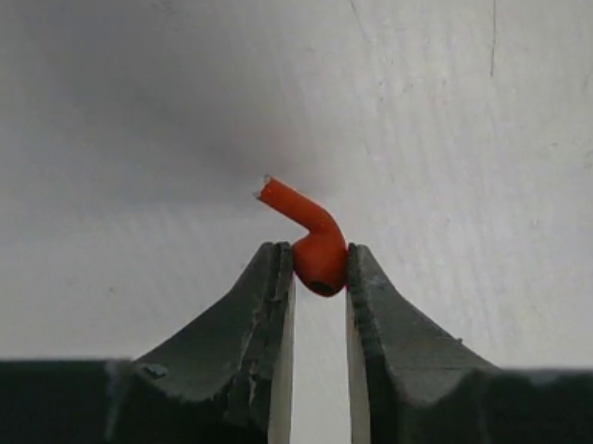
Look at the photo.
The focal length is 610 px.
Find the depth of the spot at pixel (138, 42). Give it in cm.
13.8 centimeters
Q: distance between the spot at pixel (138, 42) and the spot at pixel (41, 184)? Give it in cm.
4.6 centimeters
From the camera, how far is the spot at pixel (96, 126)? Give it in cm.
14.9 centimeters
Out of the spot at pixel (96, 308) and the spot at pixel (41, 184), which one is the farther away?
The spot at pixel (96, 308)
